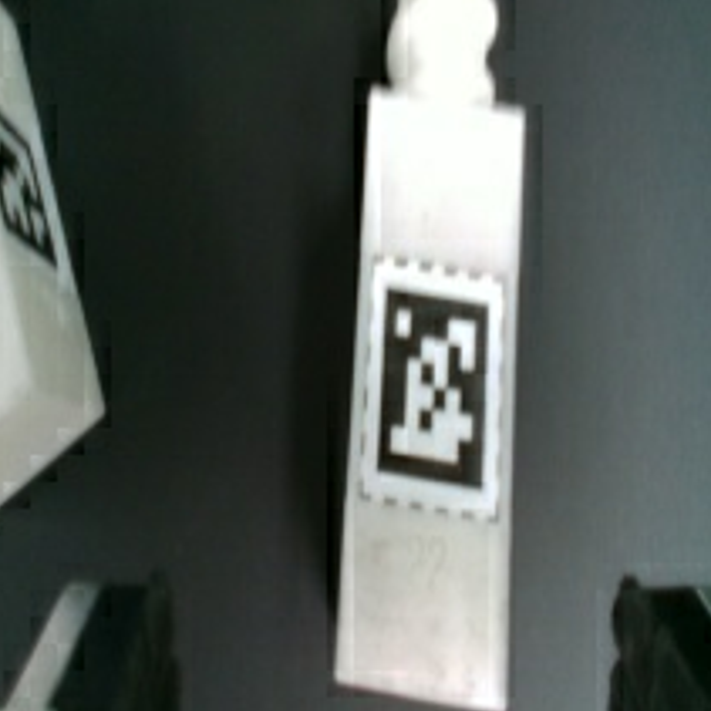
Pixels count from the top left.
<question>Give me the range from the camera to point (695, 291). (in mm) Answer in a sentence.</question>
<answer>In camera coordinates, point (695, 291) has a depth of 132 mm.</answer>
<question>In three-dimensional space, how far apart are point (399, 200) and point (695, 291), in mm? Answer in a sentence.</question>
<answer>Measured point to point, point (399, 200) and point (695, 291) are 82 mm apart.</answer>
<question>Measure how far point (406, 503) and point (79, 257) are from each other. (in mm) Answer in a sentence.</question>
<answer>The actual distance between point (406, 503) and point (79, 257) is close to 90 mm.</answer>
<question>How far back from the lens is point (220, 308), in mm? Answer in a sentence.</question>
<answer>Point (220, 308) appears at a camera distance of 132 mm.</answer>
